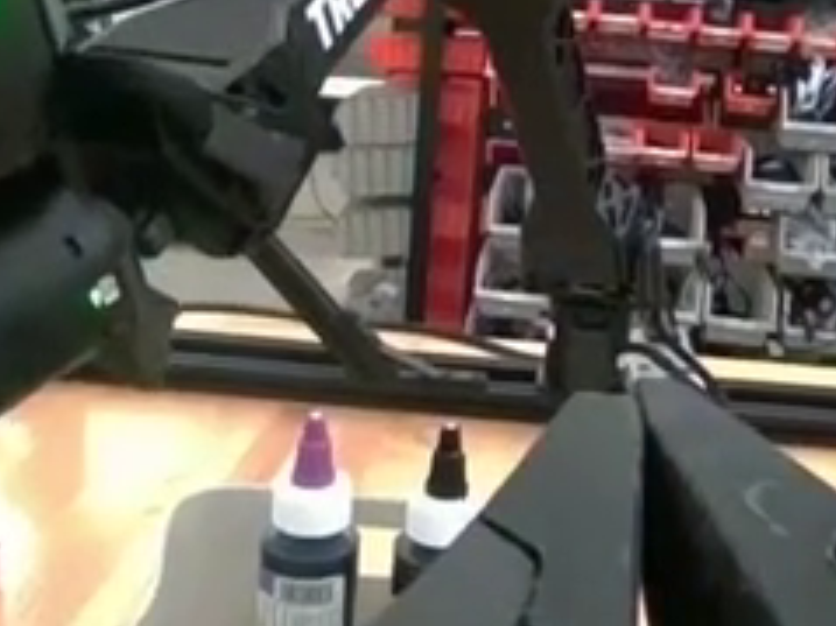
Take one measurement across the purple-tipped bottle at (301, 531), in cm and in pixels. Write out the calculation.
Real span ≈ 2.9 cm
Endpoints: (272, 530), (355, 535)
Span in pixels = √((355 − 272)² + (535 − 530)²) = 83 px
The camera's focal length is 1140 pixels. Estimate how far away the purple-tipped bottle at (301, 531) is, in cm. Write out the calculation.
Depth = focal length × real span ÷ span in pixels = 1140 × 2.9 ÷ 83 = 39.8 cm
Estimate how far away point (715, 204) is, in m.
2.337
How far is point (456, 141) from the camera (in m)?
2.581
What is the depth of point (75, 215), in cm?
27.9
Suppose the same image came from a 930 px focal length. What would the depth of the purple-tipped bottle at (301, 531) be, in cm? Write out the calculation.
Depth = focal length × real span ÷ span in pixels = 930 × 2.9 ÷ 83 = 32.5 cm
